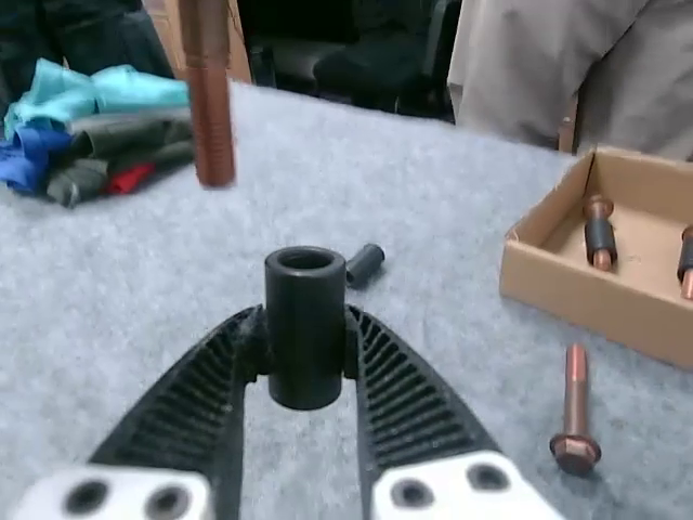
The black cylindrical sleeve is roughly 1.8cm across.
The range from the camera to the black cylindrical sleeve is 11.4cm.
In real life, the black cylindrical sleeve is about 4.1cm long.
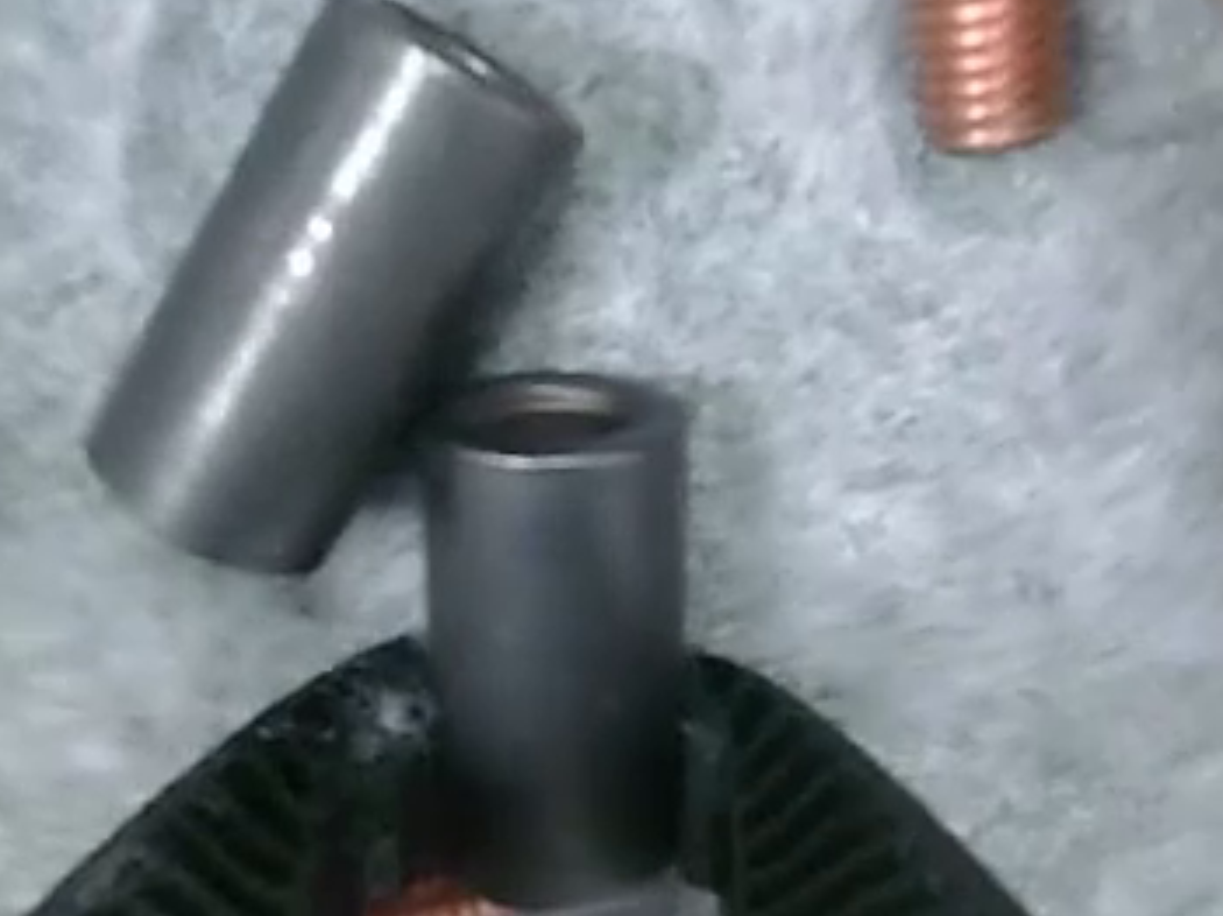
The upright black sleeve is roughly 1.7cm across.
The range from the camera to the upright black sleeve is 10.0cm.
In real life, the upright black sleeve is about 3.6cm long.
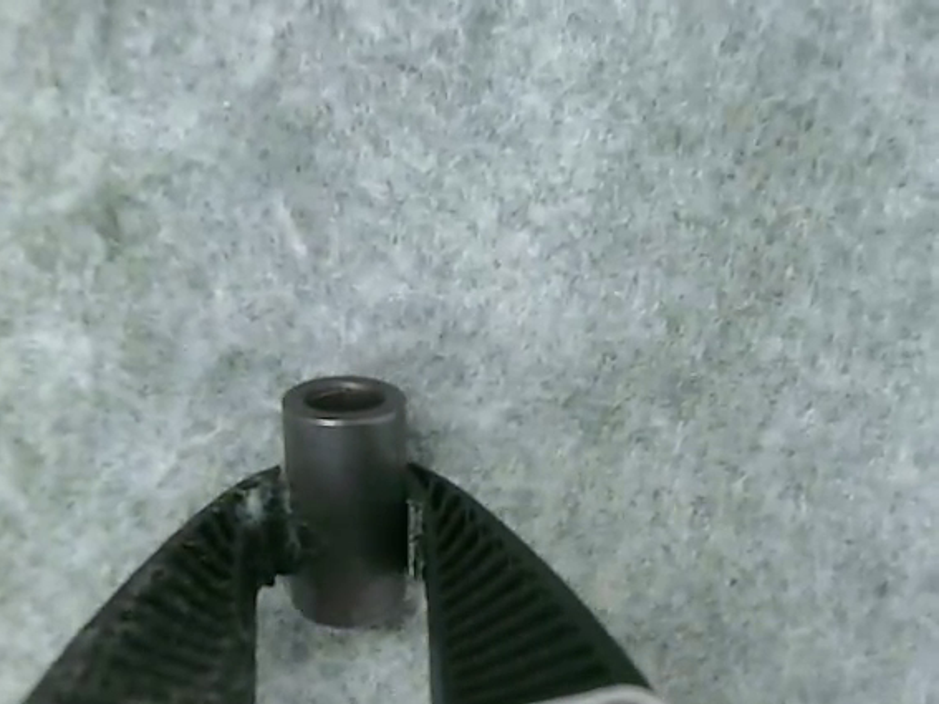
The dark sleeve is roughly 1.8cm across.
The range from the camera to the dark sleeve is 10.8cm.
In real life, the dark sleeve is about 3.9cm long.
